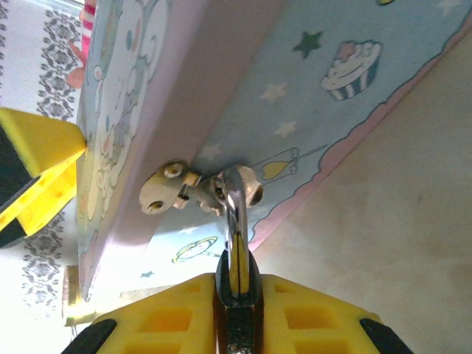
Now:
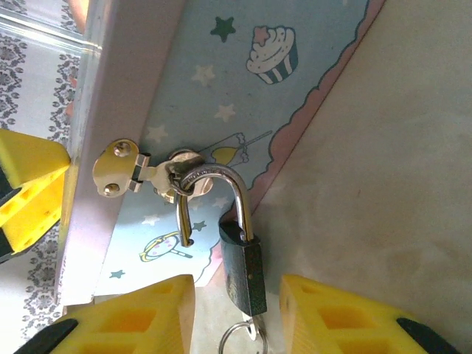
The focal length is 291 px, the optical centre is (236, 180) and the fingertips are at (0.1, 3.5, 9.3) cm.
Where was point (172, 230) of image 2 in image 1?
[207, 236]
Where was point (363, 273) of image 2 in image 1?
[422, 280]
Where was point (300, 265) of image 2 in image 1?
[344, 264]
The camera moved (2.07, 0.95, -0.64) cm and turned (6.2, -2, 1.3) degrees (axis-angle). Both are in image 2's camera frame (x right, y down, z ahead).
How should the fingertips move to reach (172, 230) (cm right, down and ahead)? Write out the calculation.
In image 1: (207, 236)
Lens distortion: small
Corrected for the turn = (207, 236) rotated by (-6.2, 2, -1.3) degrees = (218, 270)
Disparity in x = 218 - 172 = 46 px
Pixels from centre = 218 - 236 = -18 px
Depth = (focal length · move right - pixels from centre · move ahead) / disparity = (291 · 2.07 - (-18) · (-0.64)) / 46 = (602.37 - 11.52) / 46 = 590.85 / 46 = 12.8 cm
Right of the camera = (x - centre x) · depth / focal length = (172 - 236) · 12.8 / 291 = -2.8 cm
Down from the camera = (y - centre y) · depth / focal length = (230 - 180) · 12.8 / 291 = 2.2 cm
Offset = (right, down, depth) - fingertips = (-2.8, 2.2, 12.8) - (0.1, 3.5, 9.3) = (-2.9, -1.3, 3.5) cm
Is that point where the fingertips would close? no
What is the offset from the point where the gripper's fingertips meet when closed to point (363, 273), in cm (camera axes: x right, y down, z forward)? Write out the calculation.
In image 1: (422, 280)
Lens distortion: small
Corrected for the turn = (422, 280) rotated by (-6.2, 2, -1.3) degrees = (448, 315)
Disparity in x = 448 - 363 = 85 px
Pixels from centre = 448 - 236 = 212 px
Depth = (focal length · move right - pixels from centre · move ahead) / disparity = (291 · 2.07 - 212 · (-0.64)) / 85 = (602.37 - (-135.68)) / 85 = 738.05 / 85 = 8.7 cm
Right of the camera = (x - centre x) · depth / focal length = (363 - 236) · 8.7 / 291 = 3.8 cm
Down from the camera = (y - centre y) · depth / focal length = (273 - 180) · 8.7 / 291 = 2.8 cm
Offset = (right, down, depth) - fingertips = (3.8, 2.8, 8.7) - (0.1, 3.5, 9.3) = (3.7, -0.7, -0.6) cm
Is that point where the fingertips would close? maybe
